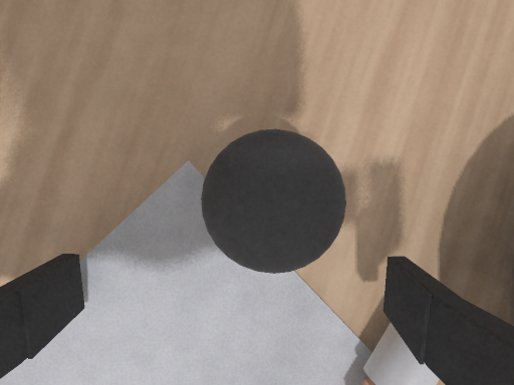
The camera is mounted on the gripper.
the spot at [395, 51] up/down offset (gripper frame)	up by 82 millimeters
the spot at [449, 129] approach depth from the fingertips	30 millimeters
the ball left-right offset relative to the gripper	right by 13 millimeters
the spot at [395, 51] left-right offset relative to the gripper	right by 63 millimeters
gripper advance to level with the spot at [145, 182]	14 millimeters
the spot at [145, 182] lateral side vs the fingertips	left
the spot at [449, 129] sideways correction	right by 86 millimeters
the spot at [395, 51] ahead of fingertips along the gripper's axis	33 millimeters
